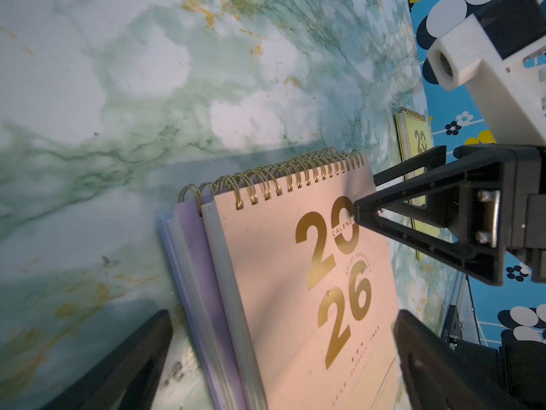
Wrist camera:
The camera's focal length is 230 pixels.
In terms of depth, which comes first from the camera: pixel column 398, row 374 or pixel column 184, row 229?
pixel column 184, row 229
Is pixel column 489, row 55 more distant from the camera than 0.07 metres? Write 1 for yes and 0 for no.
1
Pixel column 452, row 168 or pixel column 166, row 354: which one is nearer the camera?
pixel column 166, row 354
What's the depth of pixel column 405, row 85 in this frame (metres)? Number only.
0.405
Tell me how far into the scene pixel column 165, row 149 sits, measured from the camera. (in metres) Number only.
0.107
